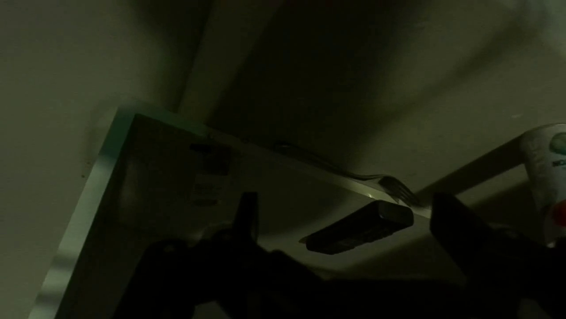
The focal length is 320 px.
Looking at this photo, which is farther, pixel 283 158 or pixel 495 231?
pixel 283 158

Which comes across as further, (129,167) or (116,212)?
(116,212)

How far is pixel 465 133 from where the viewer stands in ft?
0.904

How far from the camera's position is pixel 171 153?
1.054 ft

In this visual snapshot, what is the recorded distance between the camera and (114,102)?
285 millimetres

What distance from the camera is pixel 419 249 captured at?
21.35 inches

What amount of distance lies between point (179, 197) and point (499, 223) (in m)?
0.428

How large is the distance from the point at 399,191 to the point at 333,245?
144mm

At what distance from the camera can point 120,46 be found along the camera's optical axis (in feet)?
0.745

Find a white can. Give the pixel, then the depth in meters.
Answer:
(546, 177), 0.248 meters

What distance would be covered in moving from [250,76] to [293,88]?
0.109 feet

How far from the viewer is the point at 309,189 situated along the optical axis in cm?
37.3

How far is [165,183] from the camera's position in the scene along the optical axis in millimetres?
383

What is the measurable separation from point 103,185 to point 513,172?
369 millimetres

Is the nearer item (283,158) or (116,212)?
(283,158)

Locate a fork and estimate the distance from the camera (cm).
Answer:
(395, 188), 37.3 cm

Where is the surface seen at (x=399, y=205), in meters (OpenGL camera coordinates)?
(0.138, -0.054, -0.388)

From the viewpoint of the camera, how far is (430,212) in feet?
1.375

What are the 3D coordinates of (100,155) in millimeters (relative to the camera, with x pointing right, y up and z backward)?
(-137, 4, -242)
